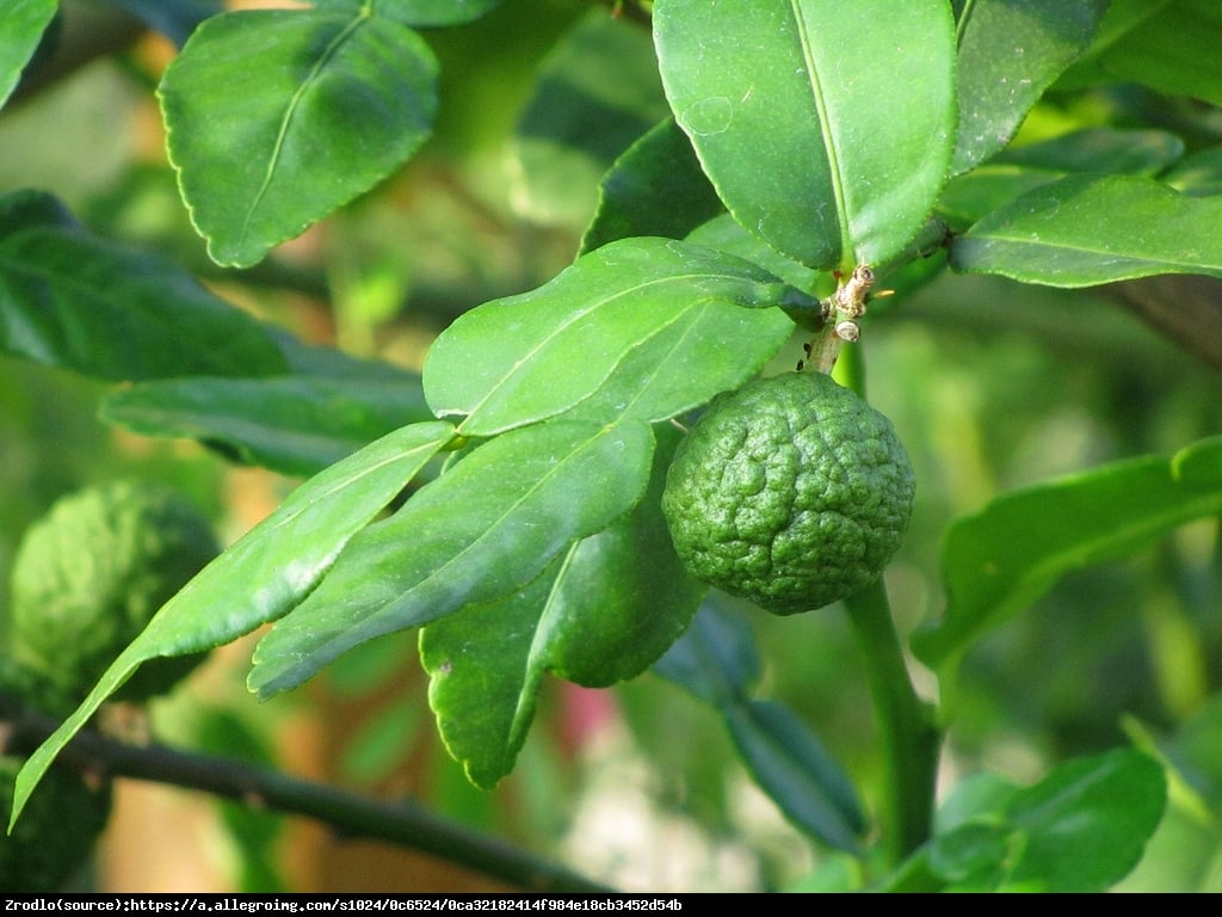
### I'd like the real length of the green leaf at pixel x=261, y=571, please. Round it.
approx. 4 inches

### Would you mind estimating how wide the kaffir lime fruit at pixel x=790, y=494 is? Round it.
approx. 2 inches

